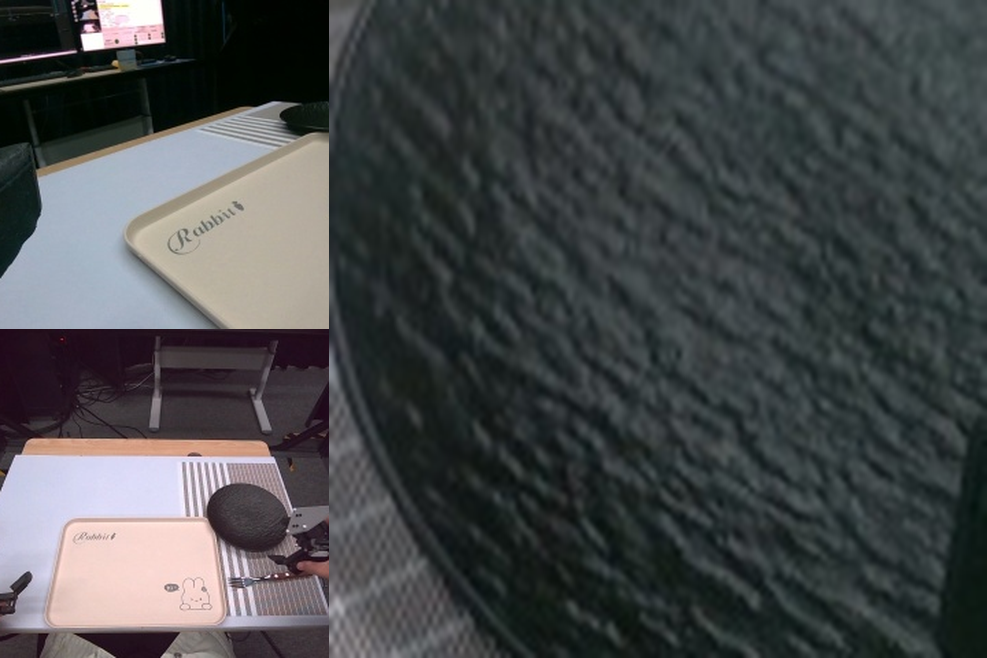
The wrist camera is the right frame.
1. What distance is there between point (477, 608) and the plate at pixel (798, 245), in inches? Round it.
About 4 inches.
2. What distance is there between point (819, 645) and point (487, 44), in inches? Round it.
About 5 inches.
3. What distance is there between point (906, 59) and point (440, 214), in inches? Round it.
About 5 inches.
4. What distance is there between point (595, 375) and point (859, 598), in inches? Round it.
About 3 inches.
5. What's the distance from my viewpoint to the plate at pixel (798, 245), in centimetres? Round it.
About 25 centimetres.
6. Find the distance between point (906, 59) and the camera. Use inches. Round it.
About 11 inches.
